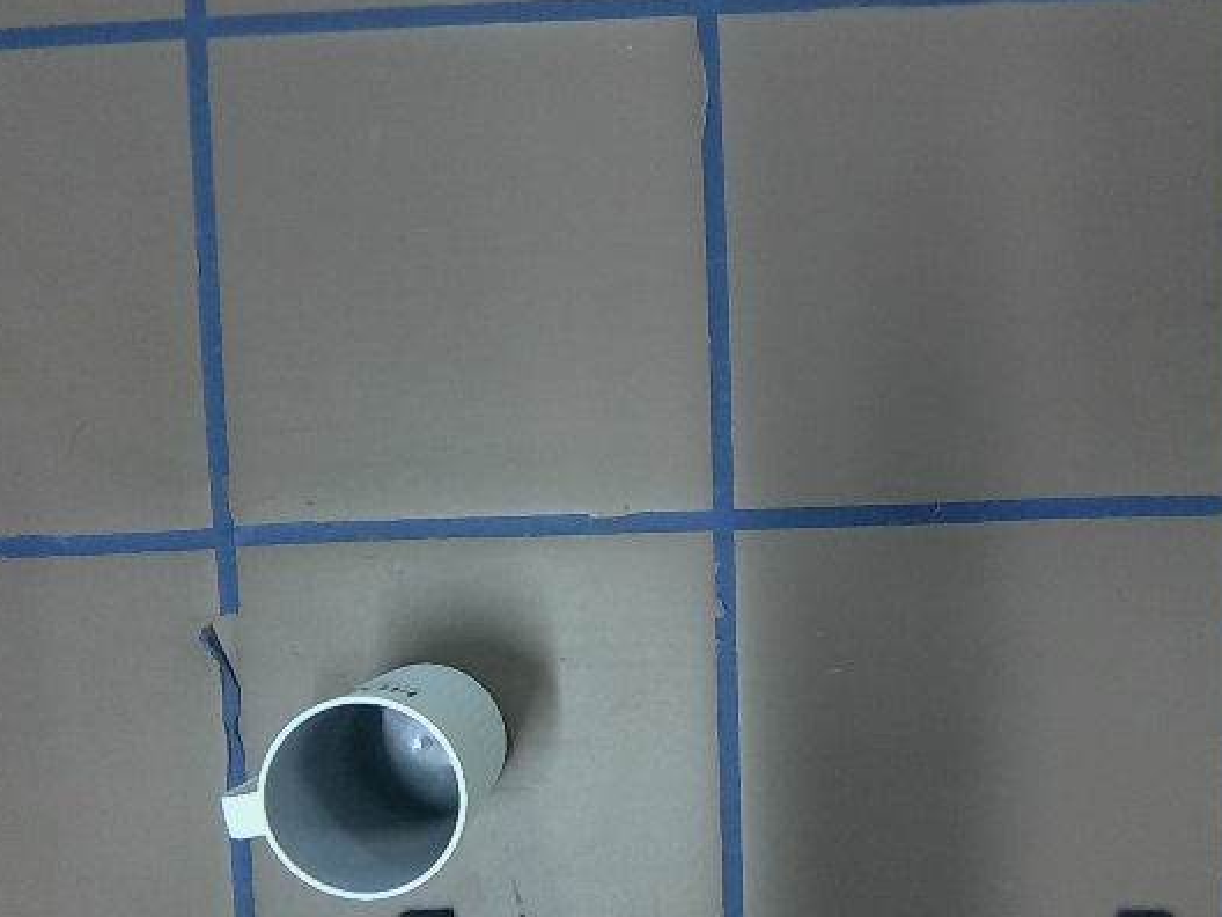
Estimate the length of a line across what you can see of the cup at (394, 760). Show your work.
Physical span ≈ 11.7 cm
Edges: (295, 874), (468, 677)
Span in the image = √((468 - 295)² + (874 - 677)²) = 262 px
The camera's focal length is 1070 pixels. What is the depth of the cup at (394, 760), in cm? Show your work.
Distance from the camera = focal length × physical span / span in the image = 1070 × 11.7 / 262 = 47.8 cm
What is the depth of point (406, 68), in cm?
49.7
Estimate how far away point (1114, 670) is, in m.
0.508
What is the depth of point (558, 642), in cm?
51.6
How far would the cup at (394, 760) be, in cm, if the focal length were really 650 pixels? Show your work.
Distance from the camera = focal length × physical span / span in the image = 650 × 11.7 / 262 = 29.0 cm
